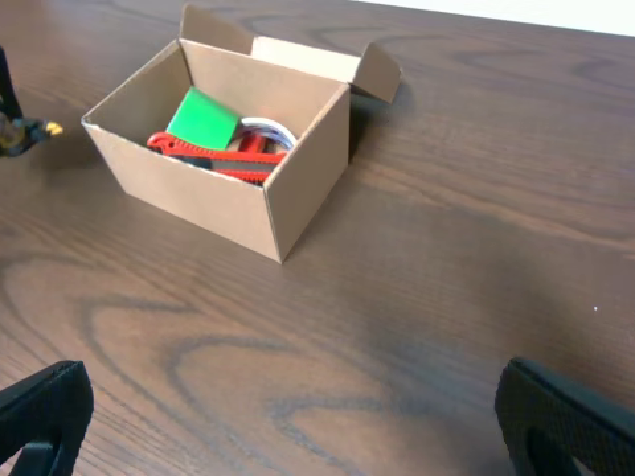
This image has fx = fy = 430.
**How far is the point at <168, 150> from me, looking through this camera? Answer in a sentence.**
The point at <168, 150> sits about 13.9 inches away.

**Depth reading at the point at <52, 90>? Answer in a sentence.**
I'd say 21.8 inches.

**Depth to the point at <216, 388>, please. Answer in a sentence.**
The point at <216, 388> sits about 12.5 inches away.

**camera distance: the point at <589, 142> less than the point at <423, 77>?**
yep

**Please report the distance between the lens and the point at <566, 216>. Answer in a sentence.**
I'd estimate 15.5 inches.

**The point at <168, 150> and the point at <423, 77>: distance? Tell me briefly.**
Around 12.8 inches.

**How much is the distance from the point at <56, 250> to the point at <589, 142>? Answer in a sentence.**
They're about 21.2 inches apart.

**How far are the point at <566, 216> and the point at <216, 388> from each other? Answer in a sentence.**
I'd say 13.1 inches.

